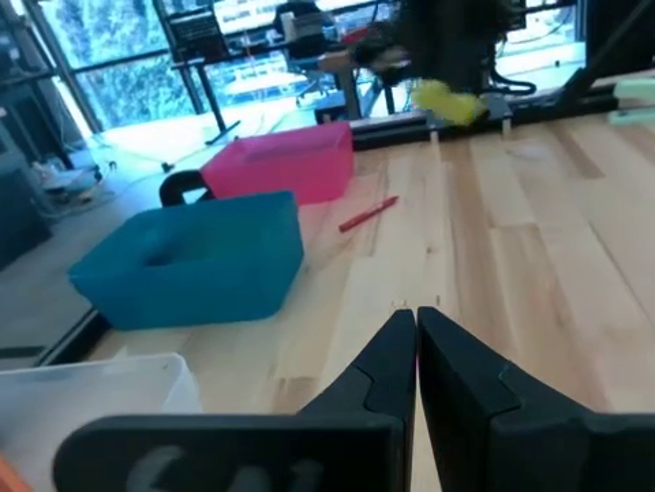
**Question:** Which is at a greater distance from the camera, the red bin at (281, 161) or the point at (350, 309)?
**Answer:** That would be the red bin at (281, 161).

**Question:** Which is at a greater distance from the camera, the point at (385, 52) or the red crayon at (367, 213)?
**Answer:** That would be the red crayon at (367, 213).

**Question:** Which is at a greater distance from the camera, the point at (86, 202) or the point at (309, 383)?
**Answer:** That would be the point at (86, 202).

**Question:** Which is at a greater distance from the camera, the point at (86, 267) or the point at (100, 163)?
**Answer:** That would be the point at (100, 163).

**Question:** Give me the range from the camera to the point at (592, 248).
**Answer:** Close to 34.9 cm.

